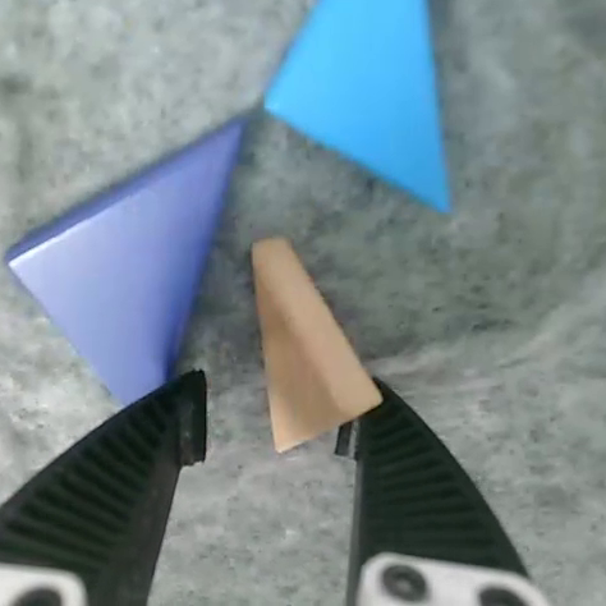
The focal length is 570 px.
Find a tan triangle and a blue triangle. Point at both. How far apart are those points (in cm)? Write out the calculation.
Tan triangle: pixel (320, 385), depth ≈ 9.8 cm
Blue triangle: pixel (356, 85), depth ≈ 8.3 cm
Gap across the image ≈ 4.6 cm
Depth gap = 9.8 - 8.3 = 1.5 cm
Distance = √(gap across the image² + depth gap²) = √(4.6² + 1.5²) = 4.8 cm
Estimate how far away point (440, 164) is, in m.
0.088
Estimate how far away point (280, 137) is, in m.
0.095
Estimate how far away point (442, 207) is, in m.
0.091
